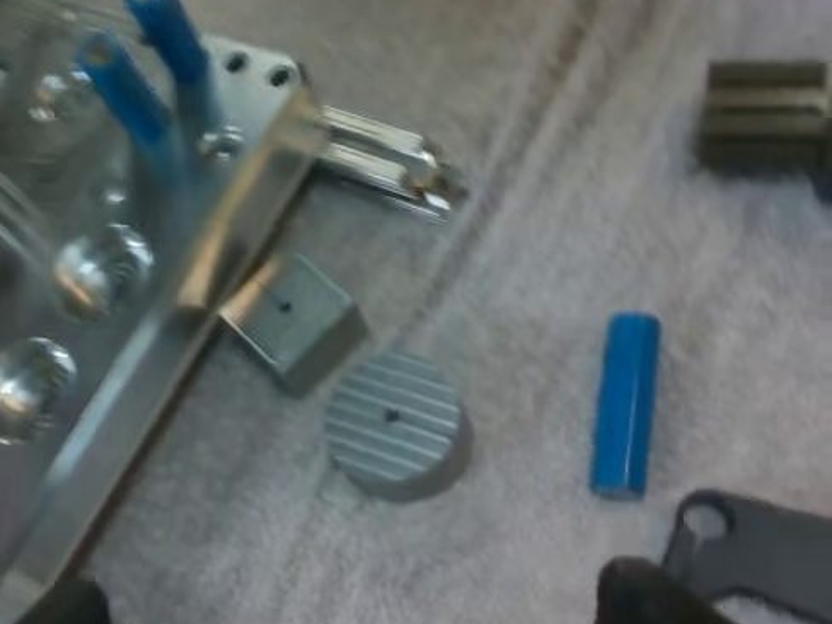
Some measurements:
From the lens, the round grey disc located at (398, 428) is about 36.5 centimetres away.
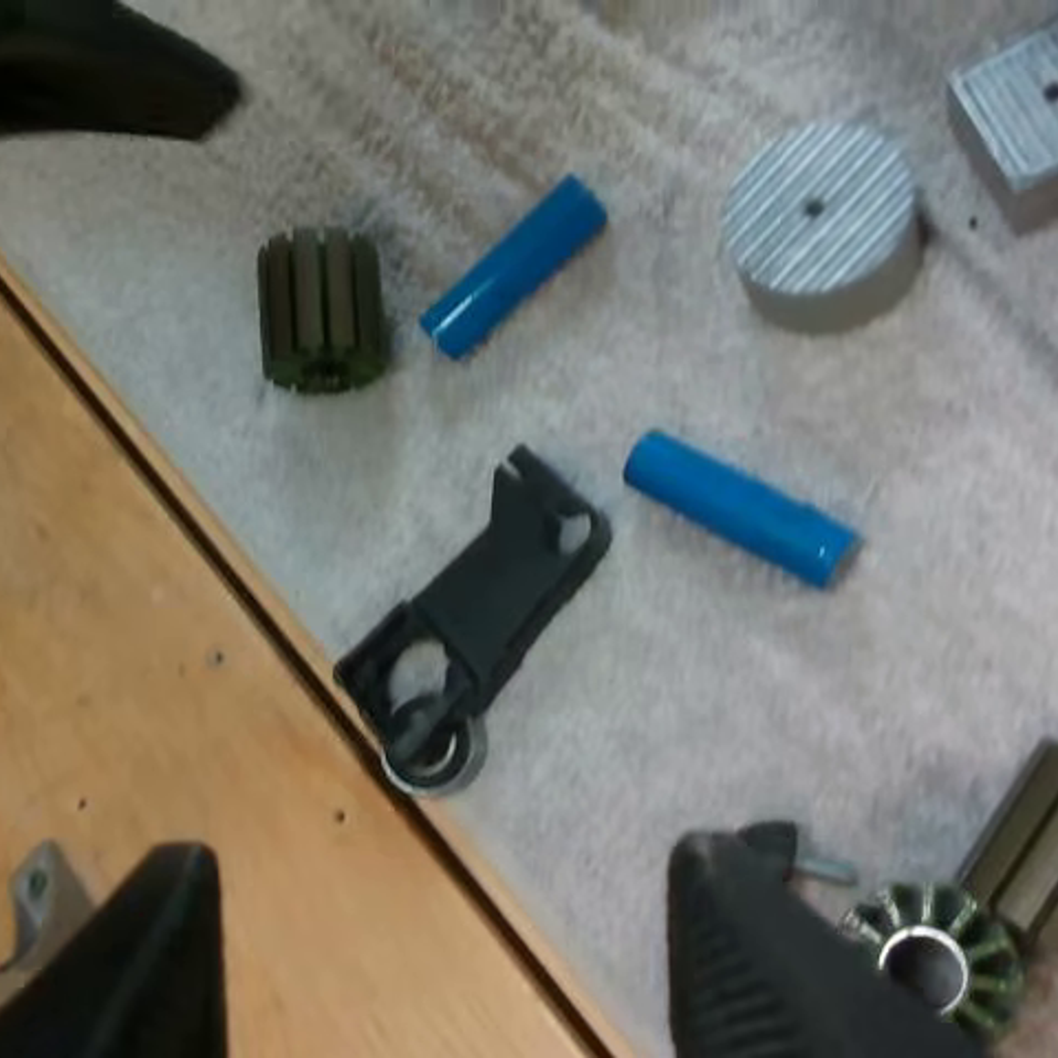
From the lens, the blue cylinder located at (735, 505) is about 36.7 centimetres away.
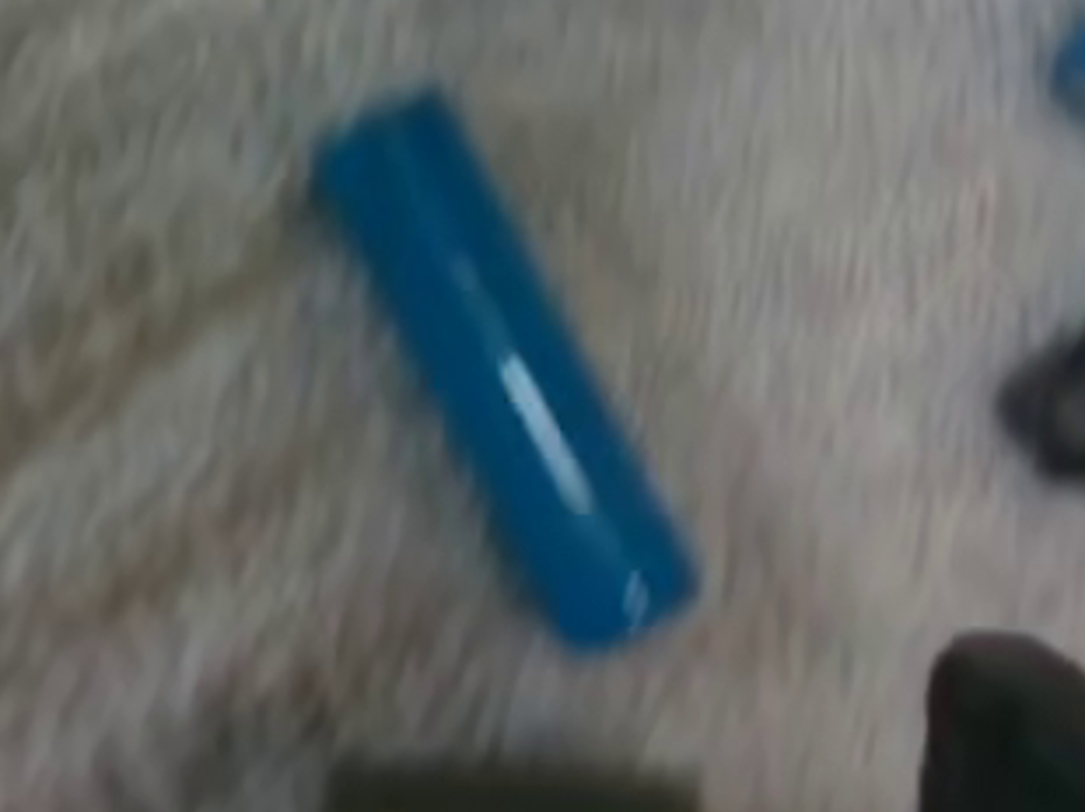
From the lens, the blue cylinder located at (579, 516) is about 23.9 centimetres away.
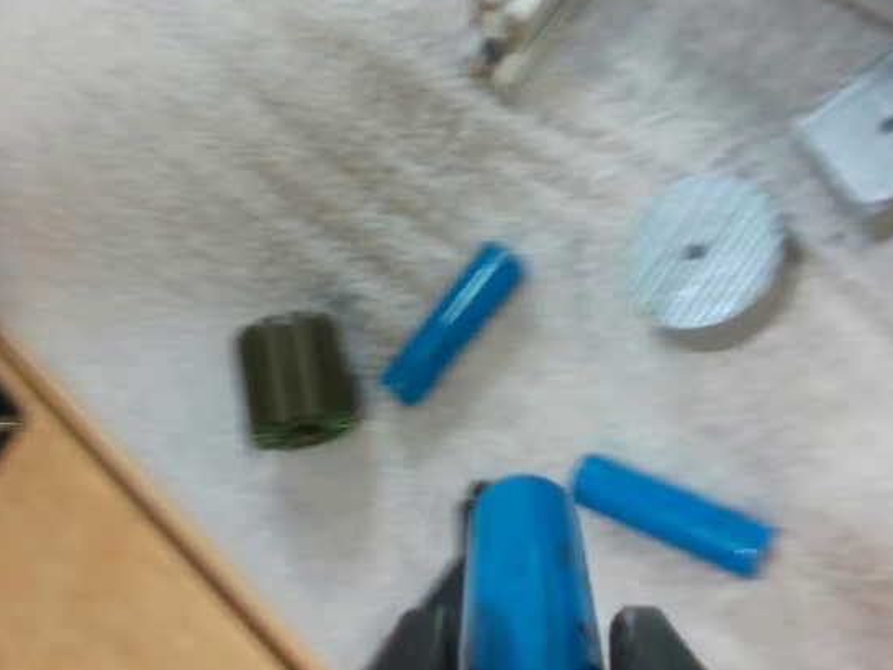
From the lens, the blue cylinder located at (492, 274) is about 35.3 centimetres away.
